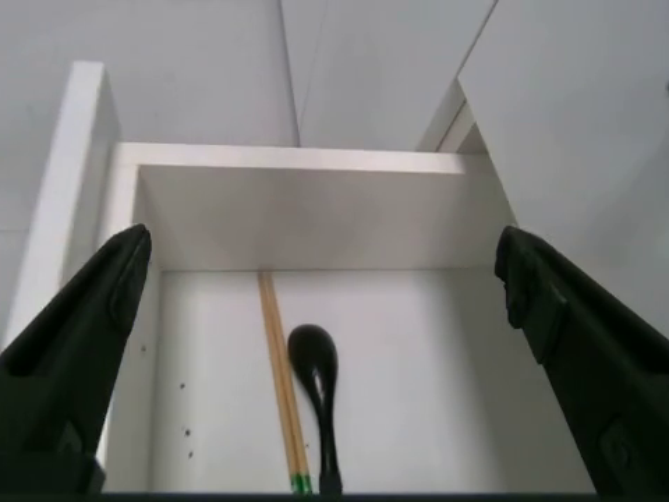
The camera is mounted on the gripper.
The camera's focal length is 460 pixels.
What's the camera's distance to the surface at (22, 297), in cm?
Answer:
Close to 17.6cm.
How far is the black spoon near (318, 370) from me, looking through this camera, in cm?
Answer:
35.2cm from the camera.
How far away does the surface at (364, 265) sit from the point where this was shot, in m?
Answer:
Its depth is about 0.411m.
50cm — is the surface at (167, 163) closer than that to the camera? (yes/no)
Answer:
Yes.
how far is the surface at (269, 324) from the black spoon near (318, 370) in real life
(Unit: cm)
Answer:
They're about 5.8cm apart.
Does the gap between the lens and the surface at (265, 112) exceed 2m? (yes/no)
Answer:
No.
